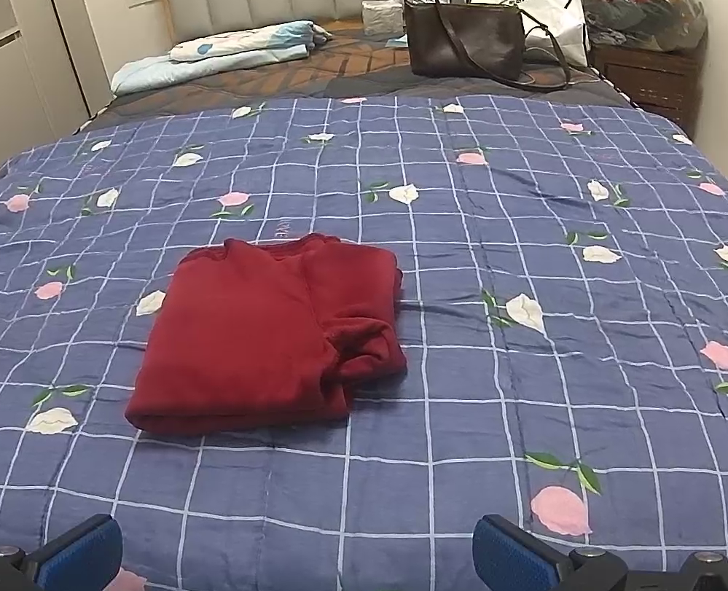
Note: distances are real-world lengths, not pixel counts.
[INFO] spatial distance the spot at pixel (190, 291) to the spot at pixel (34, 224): 20.2 in
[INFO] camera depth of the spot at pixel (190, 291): 22.9 in
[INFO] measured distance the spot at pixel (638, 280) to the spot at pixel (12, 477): 29.0 in
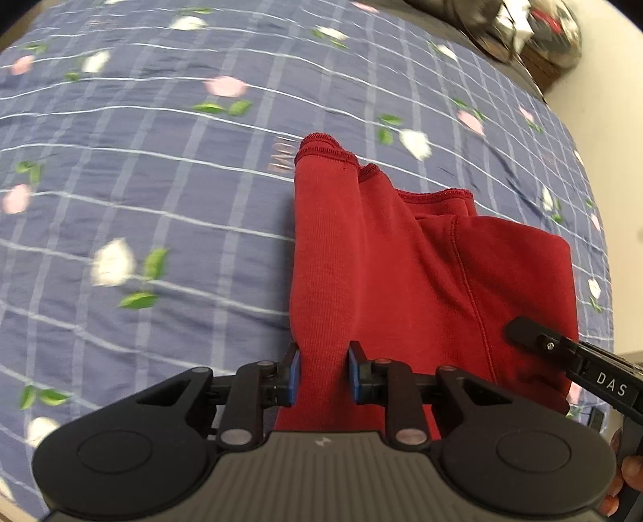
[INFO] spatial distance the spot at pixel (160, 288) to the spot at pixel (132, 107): 9.9 in
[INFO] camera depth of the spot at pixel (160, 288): 9.4 in
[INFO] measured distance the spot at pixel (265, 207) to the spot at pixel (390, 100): 10.1 in
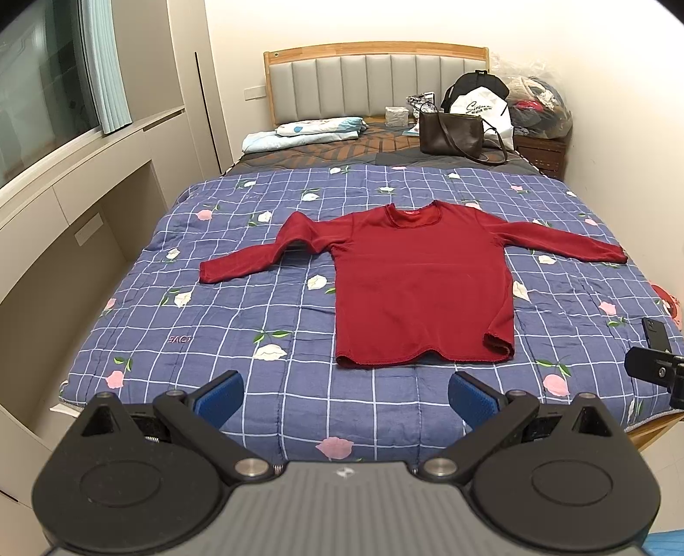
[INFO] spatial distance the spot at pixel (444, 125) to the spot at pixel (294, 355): 49.3 in
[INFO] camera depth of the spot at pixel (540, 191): 38.2 in
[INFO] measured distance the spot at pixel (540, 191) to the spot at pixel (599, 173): 45.3 in
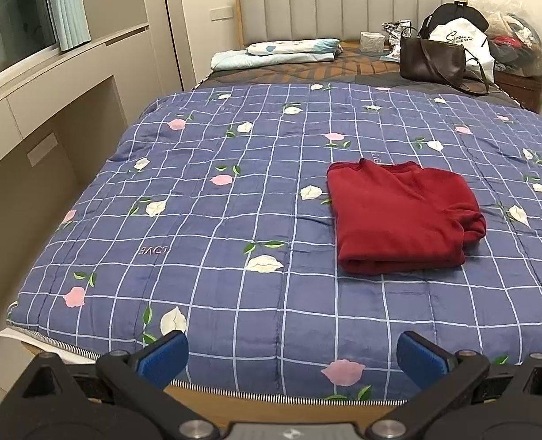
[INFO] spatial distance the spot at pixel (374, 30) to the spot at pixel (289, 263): 74.9 in
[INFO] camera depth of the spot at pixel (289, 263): 19.7 in
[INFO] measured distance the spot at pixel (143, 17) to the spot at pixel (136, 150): 53.1 in
